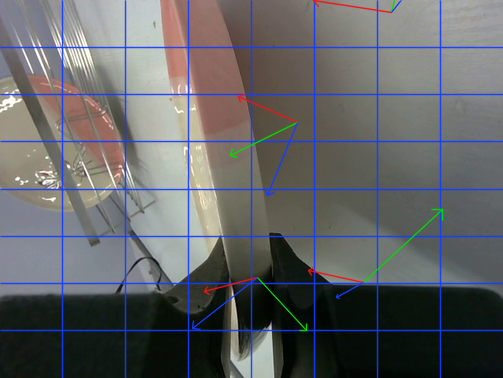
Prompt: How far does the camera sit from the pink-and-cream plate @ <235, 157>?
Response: 3.6 inches

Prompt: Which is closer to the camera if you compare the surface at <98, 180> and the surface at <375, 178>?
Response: The surface at <375, 178>

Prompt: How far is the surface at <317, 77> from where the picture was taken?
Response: 5.6 inches

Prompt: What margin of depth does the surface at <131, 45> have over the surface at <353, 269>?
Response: 6.1 inches

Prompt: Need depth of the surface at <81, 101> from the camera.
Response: 17.1 inches

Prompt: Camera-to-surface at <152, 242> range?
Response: 27.5 inches

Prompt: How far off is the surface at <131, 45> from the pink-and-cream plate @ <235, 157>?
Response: 12.0 inches

